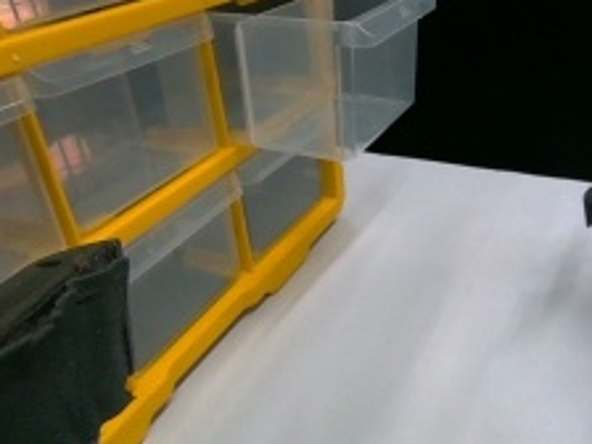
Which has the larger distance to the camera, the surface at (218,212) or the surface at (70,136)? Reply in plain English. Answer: That would be the surface at (218,212).
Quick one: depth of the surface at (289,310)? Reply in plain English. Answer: 16.3 in.
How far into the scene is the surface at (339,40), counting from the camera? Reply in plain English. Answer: 11.9 in or so.
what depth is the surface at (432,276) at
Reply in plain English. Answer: Close to 16.8 in.
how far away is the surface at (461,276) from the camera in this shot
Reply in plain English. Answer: I'd say 16.7 in.
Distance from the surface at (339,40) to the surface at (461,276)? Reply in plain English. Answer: About 8.2 in.
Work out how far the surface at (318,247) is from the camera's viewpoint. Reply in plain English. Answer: That's 19.0 in.
